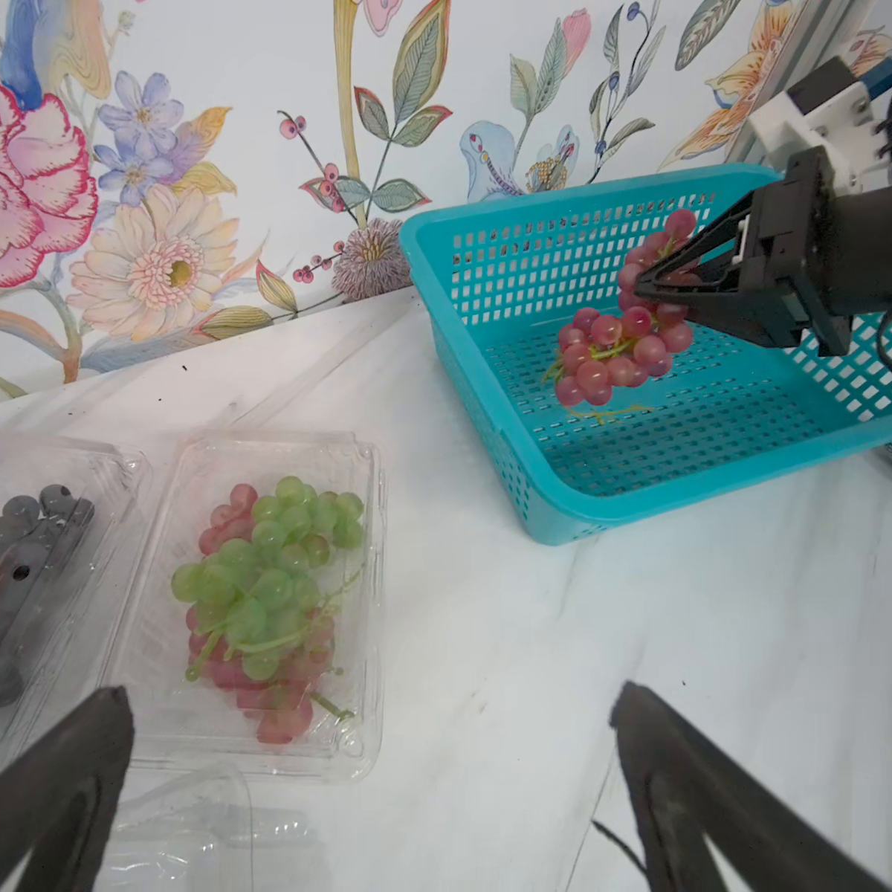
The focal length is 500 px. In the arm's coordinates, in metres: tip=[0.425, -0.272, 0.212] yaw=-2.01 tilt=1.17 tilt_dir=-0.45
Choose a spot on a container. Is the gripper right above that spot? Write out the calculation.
Container: at (299, 722)
Going straight down, the gripper lands at: (366, 820)
Error right in the picture ≈ -0.035 m
Error up in the picture ≈ 0.037 m
Picture right, in the arm's axes = (cos(yaw), sin(yaw)) = (cos(-2.01), sin(-2.01)) = (-0.425, -0.905)
Picture up, in the arm's axes = (-sin(yaw), cos(yaw)) = (0.905, -0.425)
Move = error right × picture right + error up × picture up = -0.035 × (-0.425, -0.905) + 0.037 × (0.905, -0.425) = (0.048, 0.016) m
Goal = tip + move = (0.425, -0.272) + (0.048, 0.016) = (0.473, -0.256) m
Length of the move = √(0.048² + 0.016²) = 0.051 m
Lined up (within 0.02 m)? 0.051 ≥ 0.02, so no
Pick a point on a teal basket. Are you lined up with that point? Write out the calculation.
Teal basket: at (749, 413)
Going straight down, the gripper lands at: (366, 820)
Error right in the picture ≈ 0.304 m
Error up in the picture ≈ 0.247 m
Picture right, in the arm's axes = (cos(yaw), sin(yaw)) = (cos(-2.01), sin(-2.01)) = (-0.425, -0.905)
Picture up, in the arm's axes = (-sin(yaw), cos(yaw)) = (0.905, -0.425)
Move = error right × picture right + error up × picture up = 0.304 × (-0.425, -0.905) + 0.247 × (0.905, -0.425) = (0.094, -0.380) m
Goal = tip + move = (0.425, -0.272) + (0.094, -0.380) = (0.519, -0.652) m
Length of the move = √(0.094² + (-0.380)²) = 0.391 m
Lined up (within 0.02 m)? 0.391 ≥ 0.02, so no
